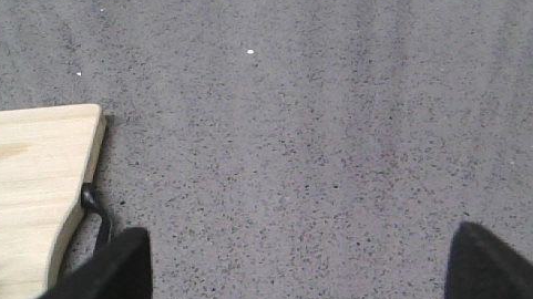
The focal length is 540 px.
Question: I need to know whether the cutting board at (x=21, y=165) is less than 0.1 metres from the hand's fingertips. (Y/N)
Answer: N

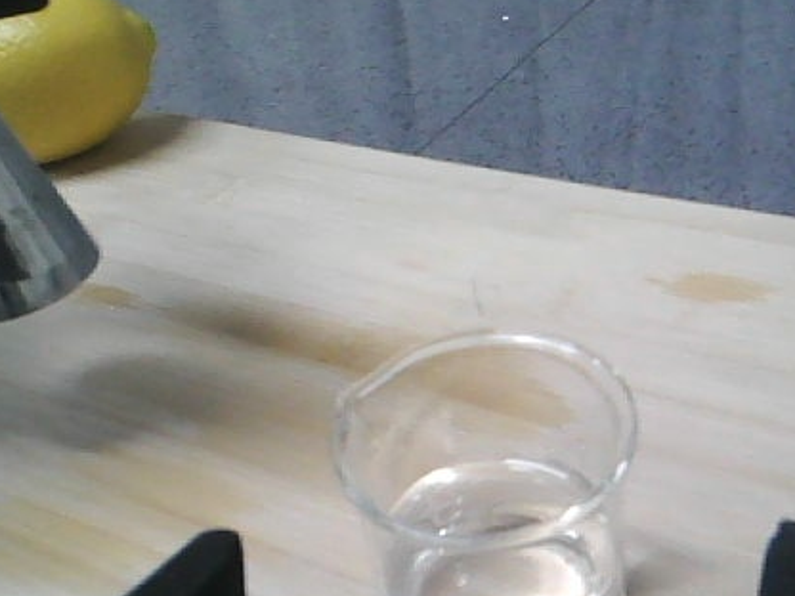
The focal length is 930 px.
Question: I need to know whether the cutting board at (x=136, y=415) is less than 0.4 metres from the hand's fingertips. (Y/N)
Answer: Y

